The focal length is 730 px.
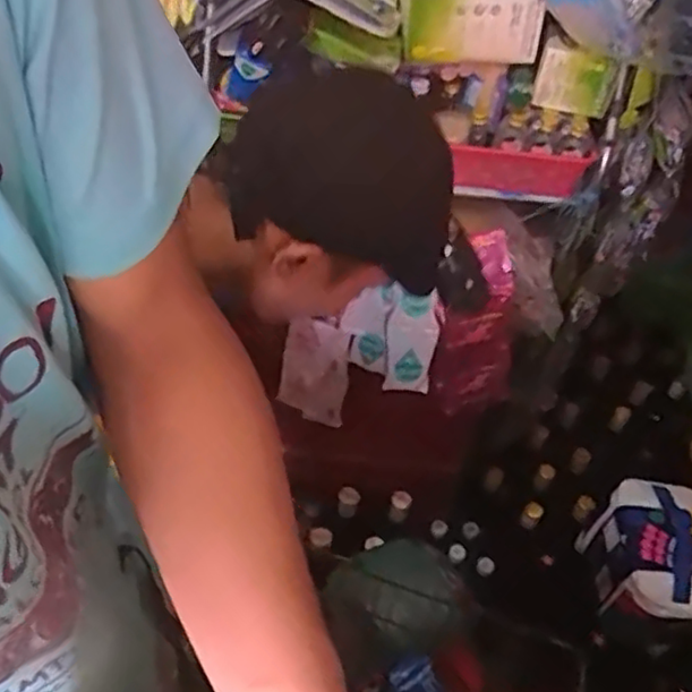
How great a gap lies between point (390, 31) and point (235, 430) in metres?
0.582

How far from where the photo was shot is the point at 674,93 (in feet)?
2.983

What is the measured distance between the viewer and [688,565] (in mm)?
1096

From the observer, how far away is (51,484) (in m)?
0.349

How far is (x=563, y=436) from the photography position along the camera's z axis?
1.514 metres

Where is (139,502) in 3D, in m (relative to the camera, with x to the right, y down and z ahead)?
(-0.105, 0.080, 0.369)

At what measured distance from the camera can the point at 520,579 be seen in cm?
138.4

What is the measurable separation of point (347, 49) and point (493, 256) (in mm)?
308

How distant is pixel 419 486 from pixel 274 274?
837mm

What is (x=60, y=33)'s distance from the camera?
0.804 feet

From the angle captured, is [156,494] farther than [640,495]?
No

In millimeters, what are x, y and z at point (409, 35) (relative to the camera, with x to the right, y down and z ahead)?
(71, -347, 814)

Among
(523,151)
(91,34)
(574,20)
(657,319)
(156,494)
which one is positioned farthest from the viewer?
(657,319)

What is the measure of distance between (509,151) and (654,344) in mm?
859

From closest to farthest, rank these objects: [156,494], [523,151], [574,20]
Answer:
[156,494], [574,20], [523,151]

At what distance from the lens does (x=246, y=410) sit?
0.369 m

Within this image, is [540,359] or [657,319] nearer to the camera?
[540,359]

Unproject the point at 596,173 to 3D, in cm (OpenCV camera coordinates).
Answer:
(30.4, -20.9, 88.8)

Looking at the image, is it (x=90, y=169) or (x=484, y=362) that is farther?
(x=484, y=362)

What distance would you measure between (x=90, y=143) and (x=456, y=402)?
2.980ft

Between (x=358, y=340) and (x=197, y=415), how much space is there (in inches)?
26.86

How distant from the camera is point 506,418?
49.96 inches

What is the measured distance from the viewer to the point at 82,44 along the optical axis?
0.257 meters
